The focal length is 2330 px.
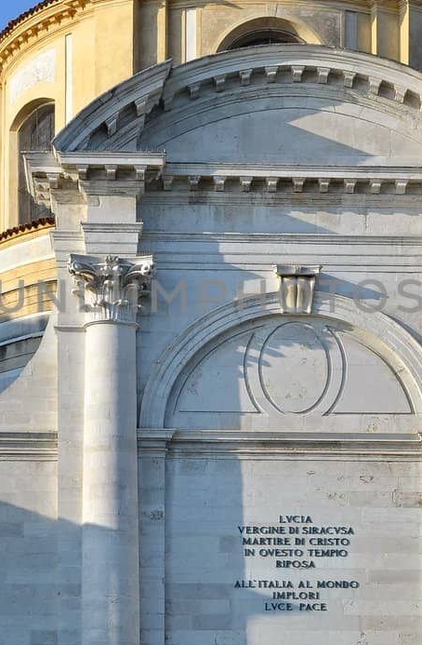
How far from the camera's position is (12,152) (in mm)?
38959

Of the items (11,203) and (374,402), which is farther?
(11,203)

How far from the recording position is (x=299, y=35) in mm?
37226

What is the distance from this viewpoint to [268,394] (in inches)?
1242

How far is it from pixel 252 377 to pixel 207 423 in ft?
2.88

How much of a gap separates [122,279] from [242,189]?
212 centimetres

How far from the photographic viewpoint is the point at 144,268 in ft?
102

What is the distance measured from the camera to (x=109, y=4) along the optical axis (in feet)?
122

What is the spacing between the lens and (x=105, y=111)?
31.3 metres

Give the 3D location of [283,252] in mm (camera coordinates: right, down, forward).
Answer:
(995, -951, 31758)

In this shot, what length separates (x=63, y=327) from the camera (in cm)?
3141

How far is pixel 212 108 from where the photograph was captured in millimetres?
31932

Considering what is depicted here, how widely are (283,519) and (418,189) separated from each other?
4880mm

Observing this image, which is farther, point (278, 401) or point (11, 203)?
point (11, 203)

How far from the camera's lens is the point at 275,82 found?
31945 millimetres

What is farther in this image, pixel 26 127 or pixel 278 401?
pixel 26 127

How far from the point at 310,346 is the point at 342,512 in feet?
7.47

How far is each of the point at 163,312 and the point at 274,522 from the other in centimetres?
320

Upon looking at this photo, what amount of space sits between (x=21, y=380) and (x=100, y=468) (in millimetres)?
1947

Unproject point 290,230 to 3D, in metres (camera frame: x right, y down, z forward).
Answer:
(1.09, -1.26, 31.80)

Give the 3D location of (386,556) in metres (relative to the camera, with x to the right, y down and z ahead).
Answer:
(2.35, 3.13, 31.33)
